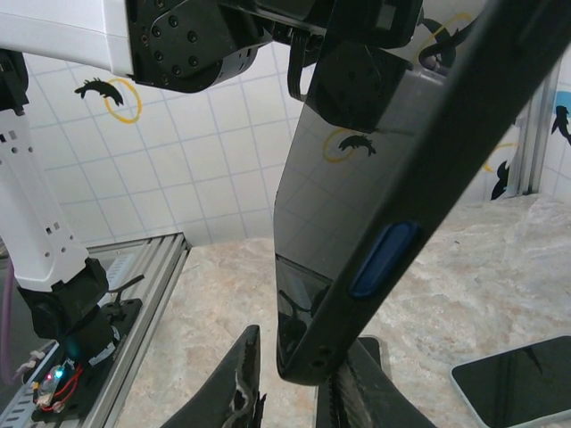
1. If the phone at (516,388) were pushed to the left in the image, would it end up nearer the photo's centre?
yes
2. Suppose the picture is drawn on a screen starting at its top row. Which shows up first, the blue side button at (393,241) or the phone at (516,388)?
the blue side button
3. Is the blue side button at (393,241) closer to the right or left edge of the photo?
right
4. With view-space z negative in front of the camera, would the phone at (516,388) or the blue side button at (393,241) have a z of greater magnitude? Answer the phone at (516,388) or the blue side button at (393,241).
the phone
5. If a pan meant to centre the phone at (516,388) went the right way but far too far, which edge of the view would the phone at (516,388) drift toward, left or right?
left
6. Is the claim 'the blue side button at (393,241) is nearer the camera than the phone at (516,388)' true?
yes
